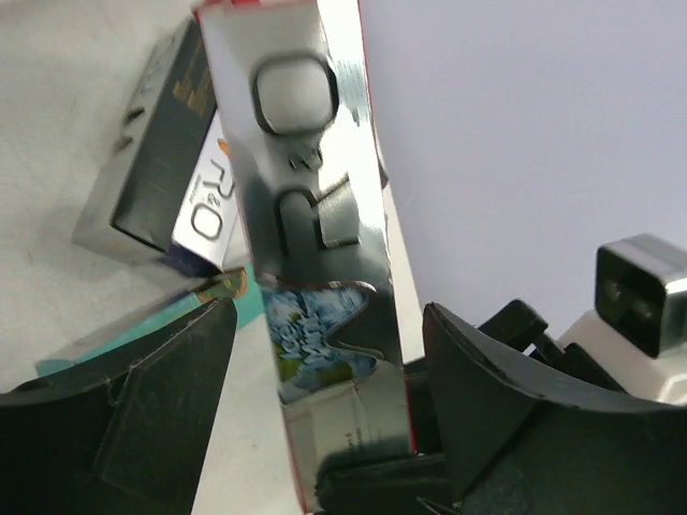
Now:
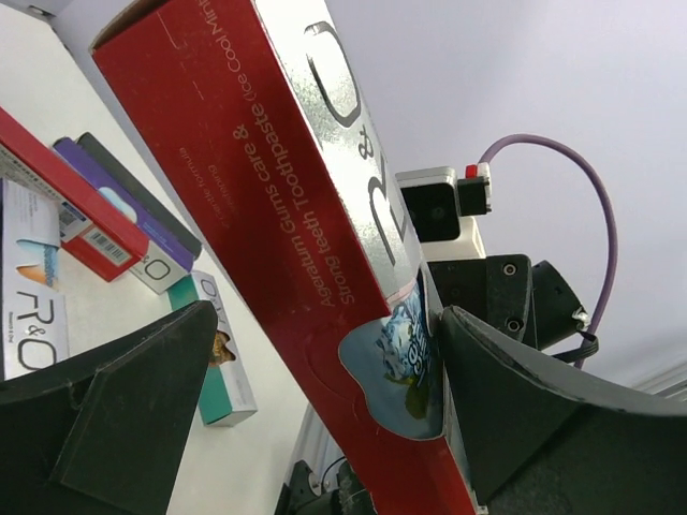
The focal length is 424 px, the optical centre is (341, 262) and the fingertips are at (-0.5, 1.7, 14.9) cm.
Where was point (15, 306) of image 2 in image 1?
[203, 170]
